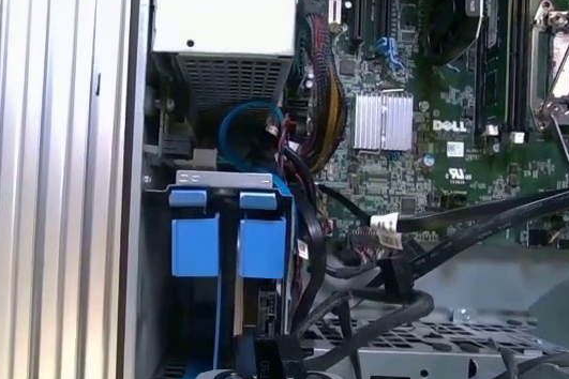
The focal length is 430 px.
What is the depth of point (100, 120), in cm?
35.1
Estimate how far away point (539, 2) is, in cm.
32.3
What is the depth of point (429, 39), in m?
0.302
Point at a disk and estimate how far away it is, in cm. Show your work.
Location: (210, 235)
Endpoints: (195, 218), (195, 276)
Size in pixels = 276 - 218 = 58 px
Real size ≈ 2.6 cm
Distance from the camera = focal length · real size / size in pixels = 430 · 2.6 / 58 = 19.3 cm
